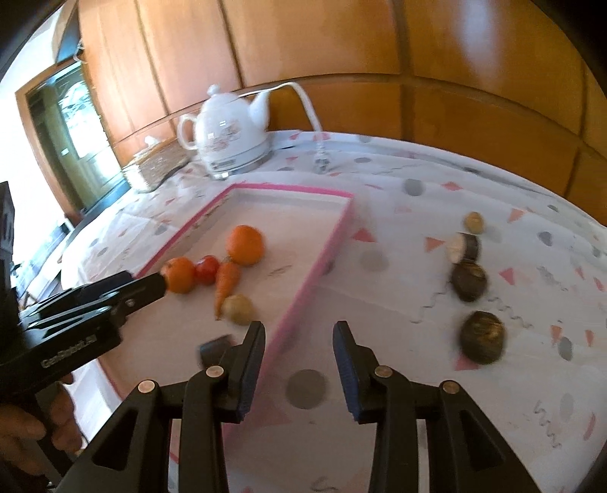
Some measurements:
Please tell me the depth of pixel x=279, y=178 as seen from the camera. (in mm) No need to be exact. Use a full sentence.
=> From the viewpoint of this photo, pixel x=279, y=178 is 345 millimetres away.
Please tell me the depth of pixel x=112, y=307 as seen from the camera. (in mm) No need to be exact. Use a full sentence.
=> From the viewpoint of this photo, pixel x=112, y=307 is 93 millimetres away.
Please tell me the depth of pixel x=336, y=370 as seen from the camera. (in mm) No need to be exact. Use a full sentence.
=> From the viewpoint of this photo, pixel x=336, y=370 is 158 millimetres away.
